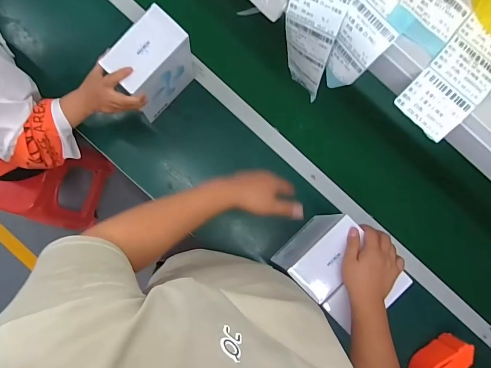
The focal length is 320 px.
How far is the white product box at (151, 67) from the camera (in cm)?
72.2
